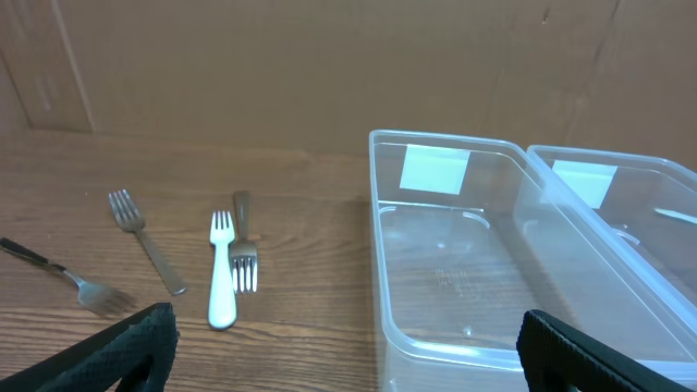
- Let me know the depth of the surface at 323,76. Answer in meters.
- Around 0.556 m.
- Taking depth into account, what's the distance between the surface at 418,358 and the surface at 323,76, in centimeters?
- The distance is about 47.3 cm.
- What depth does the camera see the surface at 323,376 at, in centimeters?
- Roughly 25.9 cm from the viewpoint.
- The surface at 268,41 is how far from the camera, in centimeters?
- That's 53.0 cm.
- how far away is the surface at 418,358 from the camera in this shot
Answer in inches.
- 6.9 in, roughly.
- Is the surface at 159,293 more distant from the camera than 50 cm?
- No.
